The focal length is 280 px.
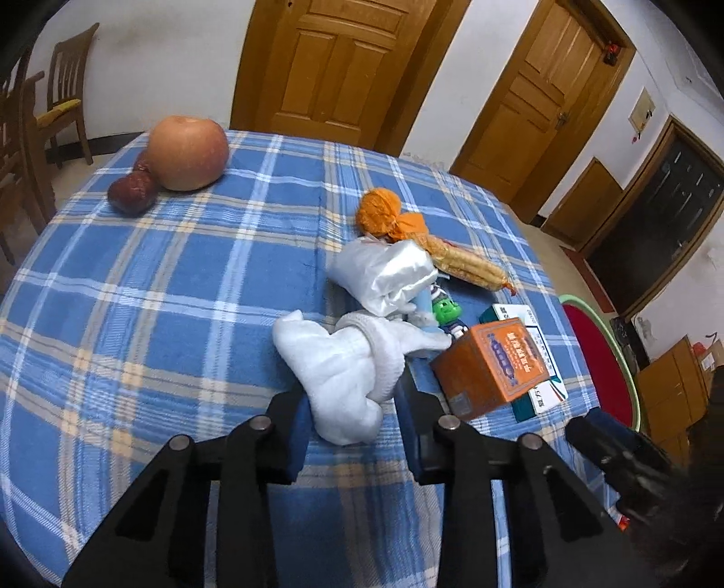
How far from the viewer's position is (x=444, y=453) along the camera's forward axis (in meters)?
0.069

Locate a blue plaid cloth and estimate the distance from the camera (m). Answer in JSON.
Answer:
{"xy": [159, 294], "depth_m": 0.133}

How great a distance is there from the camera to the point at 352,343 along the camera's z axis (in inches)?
4.23

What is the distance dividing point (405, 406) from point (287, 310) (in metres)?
0.092

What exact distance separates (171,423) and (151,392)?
0.74 inches

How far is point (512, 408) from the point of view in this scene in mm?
159

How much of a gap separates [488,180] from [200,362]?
2.255m

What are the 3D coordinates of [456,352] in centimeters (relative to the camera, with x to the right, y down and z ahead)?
(5.2, 2.8, 14.2)

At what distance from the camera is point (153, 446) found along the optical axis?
8.7 centimetres

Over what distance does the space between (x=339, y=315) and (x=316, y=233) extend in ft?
0.235

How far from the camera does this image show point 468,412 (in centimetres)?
13.3

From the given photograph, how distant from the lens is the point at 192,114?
40.34 inches

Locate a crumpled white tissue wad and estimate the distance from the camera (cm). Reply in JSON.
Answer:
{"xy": [337, 362], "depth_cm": 10.2}

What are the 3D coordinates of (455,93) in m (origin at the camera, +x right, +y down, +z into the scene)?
(0.522, -1.110, 1.128)

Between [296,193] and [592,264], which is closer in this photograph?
[296,193]

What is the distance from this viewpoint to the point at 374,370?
107mm

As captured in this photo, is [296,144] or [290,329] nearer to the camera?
[290,329]

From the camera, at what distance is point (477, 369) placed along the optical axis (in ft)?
0.420

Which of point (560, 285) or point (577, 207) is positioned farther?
point (577, 207)
